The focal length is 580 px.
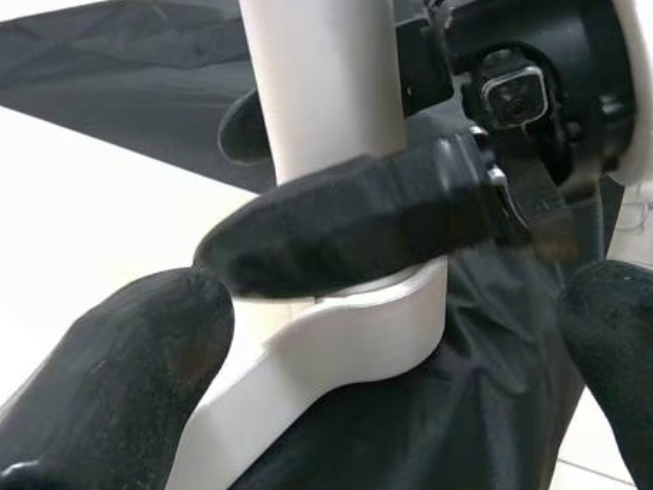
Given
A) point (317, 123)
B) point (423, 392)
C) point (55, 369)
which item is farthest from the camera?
point (423, 392)

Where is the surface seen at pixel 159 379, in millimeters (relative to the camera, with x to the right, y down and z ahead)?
(-21, 17, 72)

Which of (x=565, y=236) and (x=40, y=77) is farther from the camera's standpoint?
(x=40, y=77)

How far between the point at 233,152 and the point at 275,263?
9.3 centimetres

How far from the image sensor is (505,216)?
0.12m

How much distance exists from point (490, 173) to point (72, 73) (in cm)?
41.3

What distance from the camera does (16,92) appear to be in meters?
0.43

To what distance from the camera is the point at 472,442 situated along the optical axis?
17.6 cm

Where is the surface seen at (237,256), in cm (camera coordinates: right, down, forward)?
(-1.9, 0.2, 12.8)

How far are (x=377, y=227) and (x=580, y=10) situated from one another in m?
0.06

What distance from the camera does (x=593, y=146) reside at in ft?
0.40

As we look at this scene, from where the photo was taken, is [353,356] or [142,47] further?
[142,47]

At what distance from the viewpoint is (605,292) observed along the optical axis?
0.09 m

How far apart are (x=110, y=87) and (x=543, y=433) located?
357 mm

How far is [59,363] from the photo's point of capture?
65 mm

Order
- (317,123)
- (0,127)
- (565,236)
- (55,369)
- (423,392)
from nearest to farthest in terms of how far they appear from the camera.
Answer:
1. (55,369)
2. (565,236)
3. (317,123)
4. (423,392)
5. (0,127)

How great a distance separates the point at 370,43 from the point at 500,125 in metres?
0.04

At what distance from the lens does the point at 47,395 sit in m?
0.06

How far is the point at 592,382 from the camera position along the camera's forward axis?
8.8cm

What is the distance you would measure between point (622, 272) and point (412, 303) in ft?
0.30

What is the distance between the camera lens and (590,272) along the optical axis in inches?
3.63

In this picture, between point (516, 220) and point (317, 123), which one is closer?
point (516, 220)

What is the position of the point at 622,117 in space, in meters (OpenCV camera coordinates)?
(0.061, -0.026, 0.117)
